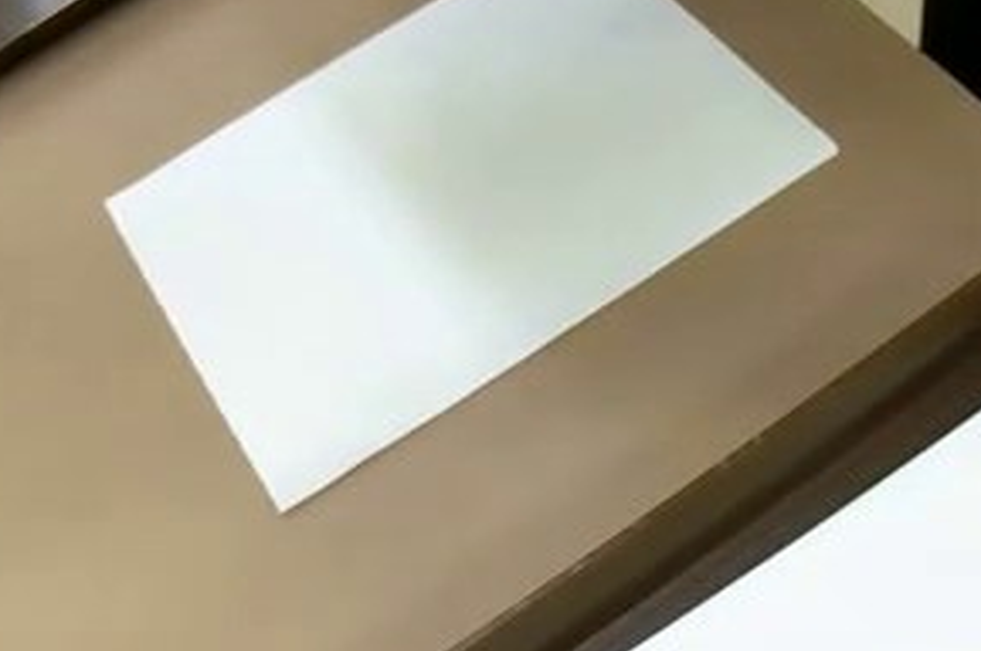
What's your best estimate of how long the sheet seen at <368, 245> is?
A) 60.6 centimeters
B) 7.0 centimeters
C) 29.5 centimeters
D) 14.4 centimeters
C
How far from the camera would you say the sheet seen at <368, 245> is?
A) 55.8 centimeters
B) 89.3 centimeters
A
